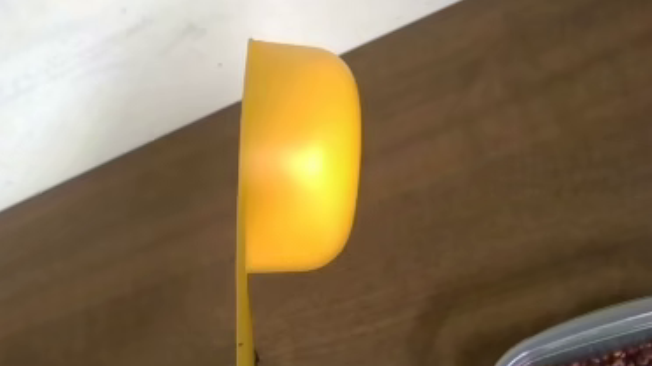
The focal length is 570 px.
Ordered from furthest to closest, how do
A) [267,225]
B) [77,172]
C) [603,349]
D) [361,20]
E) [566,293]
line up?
[77,172] → [361,20] → [566,293] → [603,349] → [267,225]

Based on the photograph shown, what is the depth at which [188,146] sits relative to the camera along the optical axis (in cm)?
53.8

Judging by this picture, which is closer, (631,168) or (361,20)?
(631,168)

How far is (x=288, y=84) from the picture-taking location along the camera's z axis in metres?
0.116

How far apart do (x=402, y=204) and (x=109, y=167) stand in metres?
0.306

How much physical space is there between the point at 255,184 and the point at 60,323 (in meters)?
0.477

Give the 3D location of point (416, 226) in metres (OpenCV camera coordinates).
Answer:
(0.065, 0.033, 0.430)

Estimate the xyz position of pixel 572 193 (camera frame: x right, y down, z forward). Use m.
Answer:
(0.164, 0.008, 0.403)

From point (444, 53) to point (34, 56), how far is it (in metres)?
0.329

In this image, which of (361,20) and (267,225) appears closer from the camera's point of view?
(267,225)

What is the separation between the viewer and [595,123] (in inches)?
16.48

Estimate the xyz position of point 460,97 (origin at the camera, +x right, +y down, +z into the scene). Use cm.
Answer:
(10.2, -6.6, 46.3)

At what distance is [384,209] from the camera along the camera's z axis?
0.444 meters

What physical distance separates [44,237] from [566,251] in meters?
0.477

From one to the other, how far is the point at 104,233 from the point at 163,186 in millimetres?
77

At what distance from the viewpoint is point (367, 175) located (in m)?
0.462

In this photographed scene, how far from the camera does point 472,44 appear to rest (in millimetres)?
479

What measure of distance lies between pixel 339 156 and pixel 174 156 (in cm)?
45.0

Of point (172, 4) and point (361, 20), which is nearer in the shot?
point (172, 4)

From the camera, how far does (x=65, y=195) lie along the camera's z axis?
22.45 inches

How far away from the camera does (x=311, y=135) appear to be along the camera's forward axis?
0.112 metres

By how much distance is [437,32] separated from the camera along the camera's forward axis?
0.496 m

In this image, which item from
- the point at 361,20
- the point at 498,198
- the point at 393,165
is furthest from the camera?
the point at 361,20
